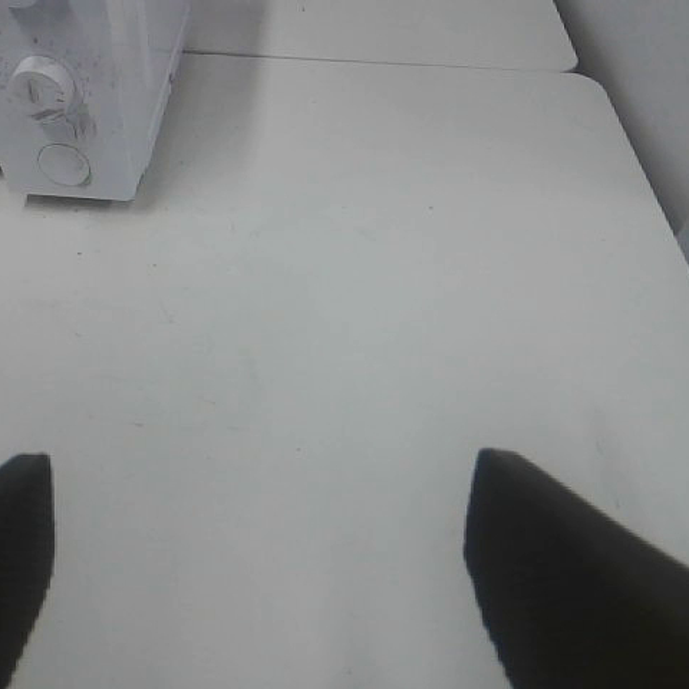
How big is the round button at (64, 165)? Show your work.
Actual size ≈ 3.6 cm
Endpoints: (39, 165), (89, 165)
Size in pixels = 89 - 39 = 50 px
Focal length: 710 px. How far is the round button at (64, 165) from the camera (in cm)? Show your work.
Distance = focal length · actual size / size in pixels = 710 · 3.6 / 50 = 51.1 cm
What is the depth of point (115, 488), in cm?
39.0
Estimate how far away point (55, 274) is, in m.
0.498
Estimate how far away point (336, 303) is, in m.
0.485
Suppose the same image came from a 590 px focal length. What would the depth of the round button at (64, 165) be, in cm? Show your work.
Distance = focal length · actual size / size in pixels = 590 · 3.6 / 50 = 42.5 cm
